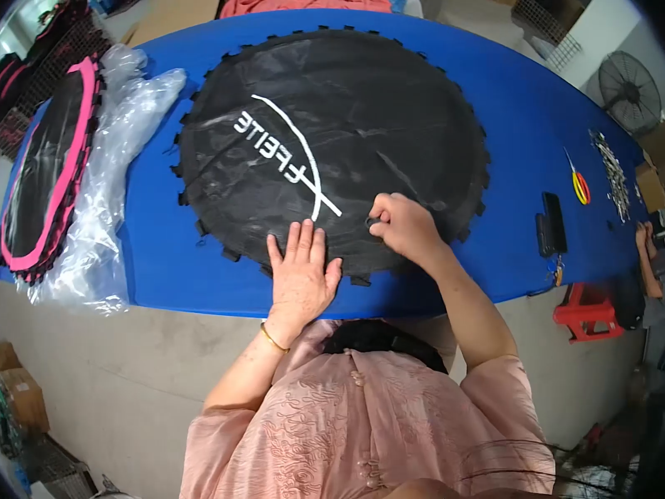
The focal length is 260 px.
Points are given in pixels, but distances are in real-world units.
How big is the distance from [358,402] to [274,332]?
0.609ft

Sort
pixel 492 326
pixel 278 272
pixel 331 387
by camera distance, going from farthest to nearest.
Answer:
pixel 278 272 > pixel 492 326 > pixel 331 387

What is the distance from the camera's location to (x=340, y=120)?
53.0 cm

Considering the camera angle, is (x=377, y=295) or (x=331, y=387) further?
(x=377, y=295)

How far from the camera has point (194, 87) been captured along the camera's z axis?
49.7 centimetres

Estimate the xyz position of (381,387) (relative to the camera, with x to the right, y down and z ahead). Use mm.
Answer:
(56, 155, 256)

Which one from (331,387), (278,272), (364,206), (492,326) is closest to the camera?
(331,387)

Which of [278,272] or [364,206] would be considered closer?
[278,272]

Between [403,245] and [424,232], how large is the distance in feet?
0.13

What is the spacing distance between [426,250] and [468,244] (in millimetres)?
188

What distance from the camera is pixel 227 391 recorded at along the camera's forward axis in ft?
1.14

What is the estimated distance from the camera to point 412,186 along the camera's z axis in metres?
0.50

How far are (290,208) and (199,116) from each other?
1.100 feet

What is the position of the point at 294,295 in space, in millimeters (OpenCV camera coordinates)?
(-58, 71, 389)

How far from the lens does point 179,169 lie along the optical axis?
1.494ft

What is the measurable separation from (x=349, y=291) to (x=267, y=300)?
145mm

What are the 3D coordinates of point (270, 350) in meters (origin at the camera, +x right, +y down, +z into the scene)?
(-0.096, 0.157, 0.369)

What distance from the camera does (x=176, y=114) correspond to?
485 millimetres

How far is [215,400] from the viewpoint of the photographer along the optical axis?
340 millimetres

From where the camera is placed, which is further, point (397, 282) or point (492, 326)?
point (397, 282)

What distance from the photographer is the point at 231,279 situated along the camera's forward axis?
439 millimetres

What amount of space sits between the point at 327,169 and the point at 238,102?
28.9cm

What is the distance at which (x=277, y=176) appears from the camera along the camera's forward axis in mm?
474
